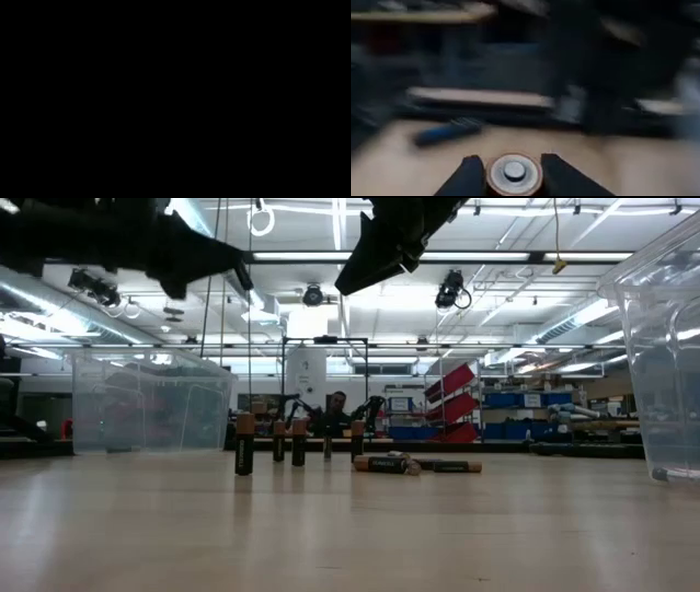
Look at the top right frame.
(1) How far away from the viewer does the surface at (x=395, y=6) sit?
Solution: Approximately 2.712 metres.
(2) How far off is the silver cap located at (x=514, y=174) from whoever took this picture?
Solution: Approximately 0.095 metres.
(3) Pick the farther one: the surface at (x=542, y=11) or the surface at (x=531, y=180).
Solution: The surface at (x=542, y=11).
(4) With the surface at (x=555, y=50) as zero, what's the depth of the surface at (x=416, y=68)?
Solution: Approximately 3.450 metres.
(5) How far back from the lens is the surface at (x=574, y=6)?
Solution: Approximately 0.241 metres.
